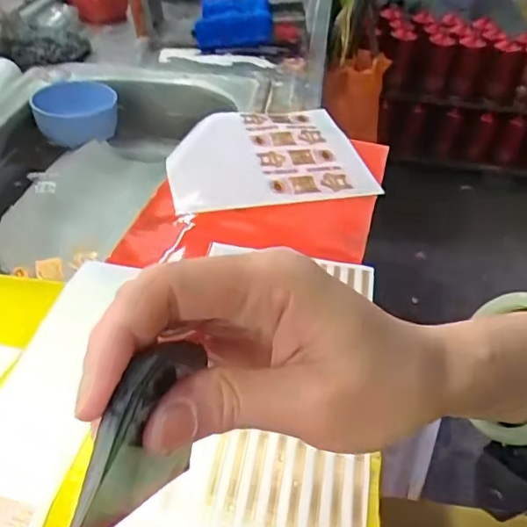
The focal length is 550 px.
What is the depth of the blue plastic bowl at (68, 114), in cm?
76.8
